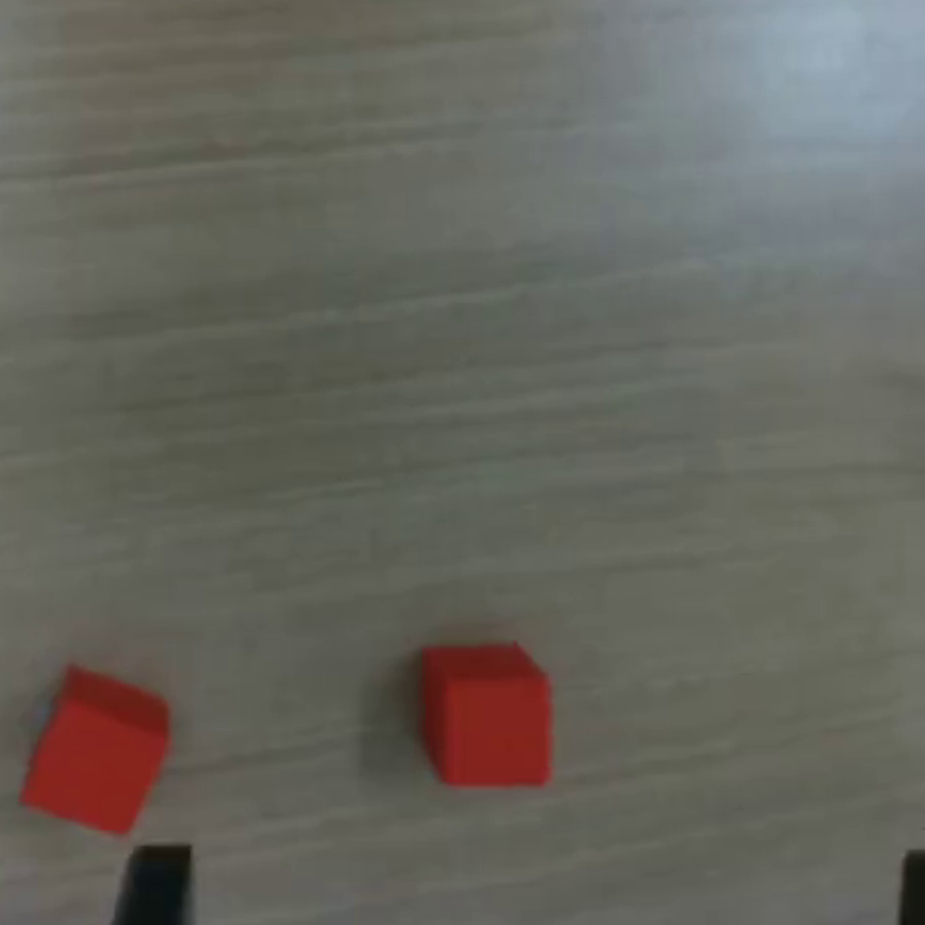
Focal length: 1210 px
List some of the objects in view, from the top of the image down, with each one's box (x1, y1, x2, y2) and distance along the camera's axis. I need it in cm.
1. red cube: [422, 644, 553, 786], 27.6 cm
2. red cube: [22, 668, 170, 834], 26.6 cm

